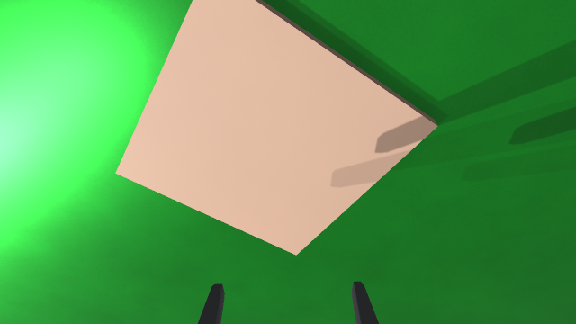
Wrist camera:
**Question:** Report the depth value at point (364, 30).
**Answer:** About 4.9 inches

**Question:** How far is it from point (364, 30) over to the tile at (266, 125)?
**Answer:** About 2.0 inches

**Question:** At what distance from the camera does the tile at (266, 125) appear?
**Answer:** About 5.7 inches

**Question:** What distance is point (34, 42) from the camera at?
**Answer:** About 5.2 inches

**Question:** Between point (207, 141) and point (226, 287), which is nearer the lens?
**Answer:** Point (207, 141)

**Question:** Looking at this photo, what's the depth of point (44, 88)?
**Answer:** About 5.7 inches

